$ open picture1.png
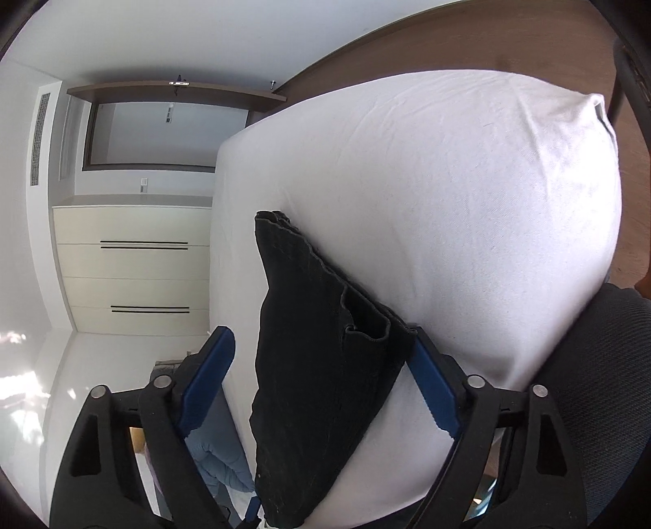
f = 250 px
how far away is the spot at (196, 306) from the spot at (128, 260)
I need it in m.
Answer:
0.94 m
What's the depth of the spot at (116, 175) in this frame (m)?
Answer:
1.99 m
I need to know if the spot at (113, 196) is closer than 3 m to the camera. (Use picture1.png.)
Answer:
yes
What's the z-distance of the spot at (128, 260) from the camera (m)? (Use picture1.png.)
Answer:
2.04 m
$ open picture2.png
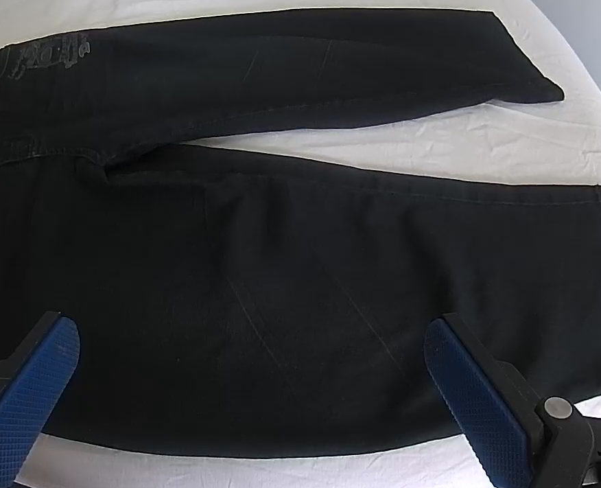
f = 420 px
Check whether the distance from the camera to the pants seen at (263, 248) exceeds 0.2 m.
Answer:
yes
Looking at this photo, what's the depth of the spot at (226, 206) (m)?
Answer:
0.35 m
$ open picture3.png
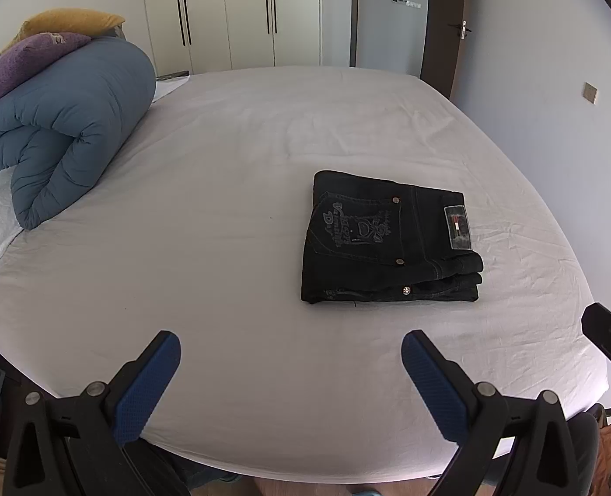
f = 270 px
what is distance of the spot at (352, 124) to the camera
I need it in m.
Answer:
0.72 m
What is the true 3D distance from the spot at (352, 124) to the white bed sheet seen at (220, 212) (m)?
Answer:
0.48 m
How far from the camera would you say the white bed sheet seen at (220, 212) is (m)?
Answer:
0.48 m
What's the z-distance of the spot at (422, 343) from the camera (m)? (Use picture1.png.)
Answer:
0.10 m
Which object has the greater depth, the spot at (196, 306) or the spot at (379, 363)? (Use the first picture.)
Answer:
the spot at (196, 306)
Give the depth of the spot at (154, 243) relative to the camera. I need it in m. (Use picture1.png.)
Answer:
2.11 m
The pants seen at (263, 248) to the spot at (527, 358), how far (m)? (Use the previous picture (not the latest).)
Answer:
0.23 m
